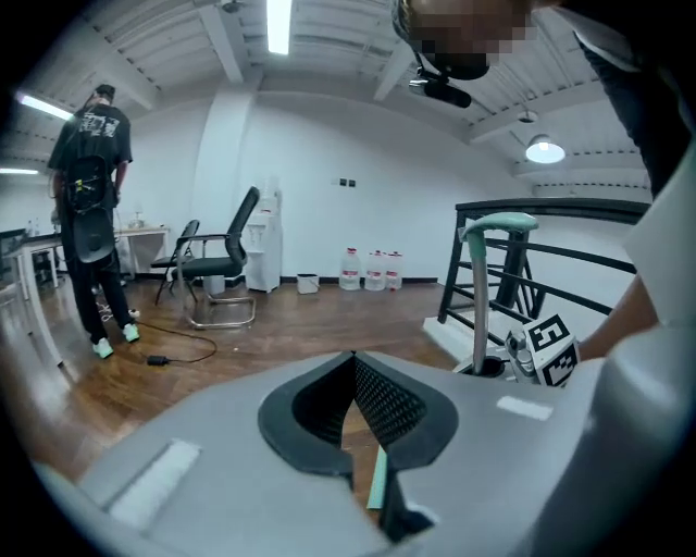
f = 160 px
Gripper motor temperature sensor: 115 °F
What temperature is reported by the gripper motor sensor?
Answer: 115 °F
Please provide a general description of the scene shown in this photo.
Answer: The photo shows an indoor room with white walls, a brown wood-look floor and ceiling lights, seen through a wide-angle lens above a grey and black gripper. A person in dark clothing stands at the left near tables and chairs, while another person leans in at the right beside a dark railing. Large clear bottles stand on the floor against the far wall.
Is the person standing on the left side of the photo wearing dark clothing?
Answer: Yes, that person is wearing dark clothing.
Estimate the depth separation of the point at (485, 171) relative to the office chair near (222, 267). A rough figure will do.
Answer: approximately 1.3 m
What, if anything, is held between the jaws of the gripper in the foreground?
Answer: Nothing appears to be held.
